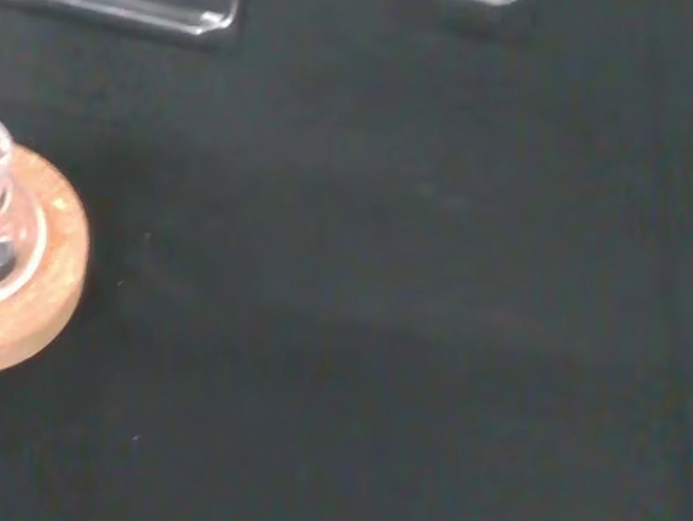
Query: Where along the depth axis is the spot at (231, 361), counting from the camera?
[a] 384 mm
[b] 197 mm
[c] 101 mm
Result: a
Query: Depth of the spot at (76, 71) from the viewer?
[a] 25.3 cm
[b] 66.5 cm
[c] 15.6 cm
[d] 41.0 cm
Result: d
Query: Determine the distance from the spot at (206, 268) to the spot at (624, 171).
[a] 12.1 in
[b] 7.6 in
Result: b
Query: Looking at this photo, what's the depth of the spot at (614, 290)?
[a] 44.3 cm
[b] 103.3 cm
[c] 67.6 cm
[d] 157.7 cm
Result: a
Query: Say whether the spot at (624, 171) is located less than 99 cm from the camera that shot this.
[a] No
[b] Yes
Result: b
